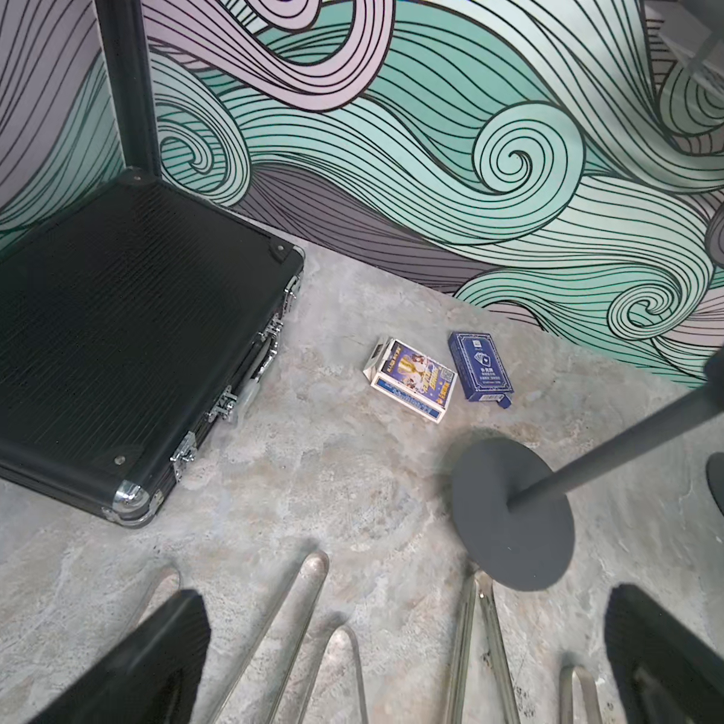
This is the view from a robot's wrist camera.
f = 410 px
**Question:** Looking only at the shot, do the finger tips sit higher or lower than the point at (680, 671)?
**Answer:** Higher.

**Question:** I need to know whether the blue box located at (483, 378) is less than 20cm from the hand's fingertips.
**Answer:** No.

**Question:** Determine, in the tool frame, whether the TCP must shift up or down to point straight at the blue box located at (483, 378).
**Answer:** Down.

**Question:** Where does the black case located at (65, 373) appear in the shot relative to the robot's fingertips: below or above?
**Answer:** Above.

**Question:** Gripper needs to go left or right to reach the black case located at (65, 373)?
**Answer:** Left.

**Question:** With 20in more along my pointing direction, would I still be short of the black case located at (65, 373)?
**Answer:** No.

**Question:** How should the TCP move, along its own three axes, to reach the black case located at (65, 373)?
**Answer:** Left by 26.3cm, down by 5.6cm, forward by 21.7cm.

